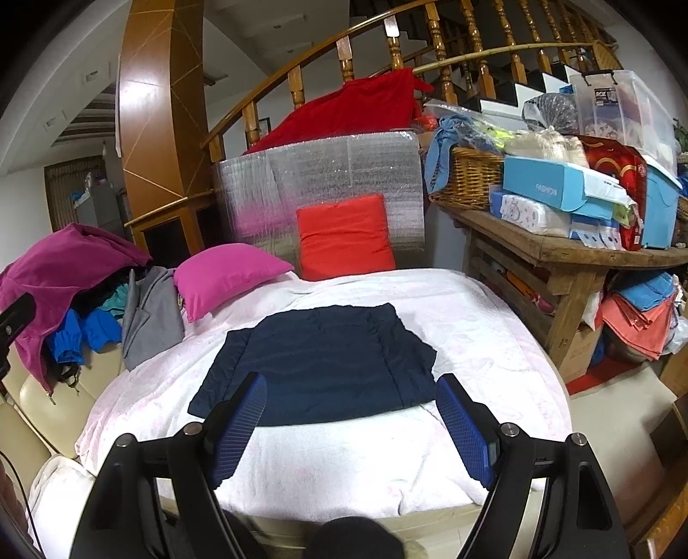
**Say whether the spot at pixel (317, 266) sits closer to the lens than the spot at pixel (205, 302) does.**
no

**how far the spot at pixel (286, 124) from the spot at pixel (205, 302)
I need it in cm. No need to be exact.**
88 centimetres

**Please compute the straight-line distance between the spot at pixel (410, 385) and the spot at pixel (356, 302). I need it in cm. No need to be exact.**
43 centimetres

**please estimate depth for the spot at pixel (523, 261)
I need it in cm. No need to be exact.**
87 centimetres

**For this image, is the spot at pixel (209, 139) less than 200 centimetres away from the camera?**
yes

**how far is it the spot at pixel (209, 139) to the spot at pixel (523, 261)
I need it in cm. No need to be exact.**
157 centimetres

